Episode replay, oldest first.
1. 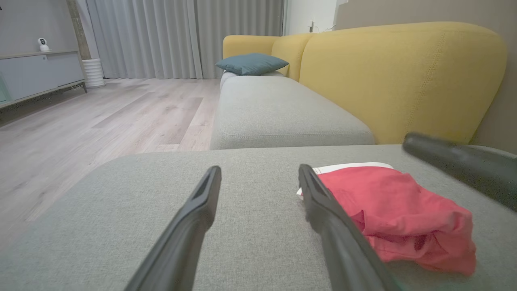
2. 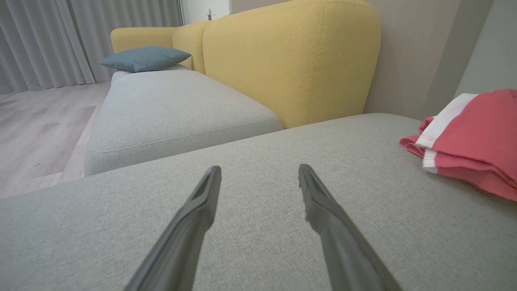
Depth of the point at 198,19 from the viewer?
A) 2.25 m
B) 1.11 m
A
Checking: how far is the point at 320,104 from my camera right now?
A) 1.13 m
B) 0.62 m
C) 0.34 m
B
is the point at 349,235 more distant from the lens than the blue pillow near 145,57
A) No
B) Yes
A
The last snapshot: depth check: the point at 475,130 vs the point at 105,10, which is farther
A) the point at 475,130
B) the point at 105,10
B
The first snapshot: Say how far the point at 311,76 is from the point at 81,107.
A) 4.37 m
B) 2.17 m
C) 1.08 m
B
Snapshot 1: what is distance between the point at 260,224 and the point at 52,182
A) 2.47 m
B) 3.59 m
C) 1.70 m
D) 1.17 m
D
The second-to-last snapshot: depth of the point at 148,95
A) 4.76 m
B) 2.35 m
B
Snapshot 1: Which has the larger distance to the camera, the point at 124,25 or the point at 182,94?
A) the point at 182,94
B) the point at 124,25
B
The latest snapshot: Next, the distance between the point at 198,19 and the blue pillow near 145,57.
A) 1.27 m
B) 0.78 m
A
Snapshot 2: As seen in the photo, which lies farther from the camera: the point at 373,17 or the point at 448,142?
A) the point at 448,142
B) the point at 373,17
B
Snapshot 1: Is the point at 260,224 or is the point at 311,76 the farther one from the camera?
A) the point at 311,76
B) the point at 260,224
A
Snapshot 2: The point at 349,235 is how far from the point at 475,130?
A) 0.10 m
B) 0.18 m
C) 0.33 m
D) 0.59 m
C
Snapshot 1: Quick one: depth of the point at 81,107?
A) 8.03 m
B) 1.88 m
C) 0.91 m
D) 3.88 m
B
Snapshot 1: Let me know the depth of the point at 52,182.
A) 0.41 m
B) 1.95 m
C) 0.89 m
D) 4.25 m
C
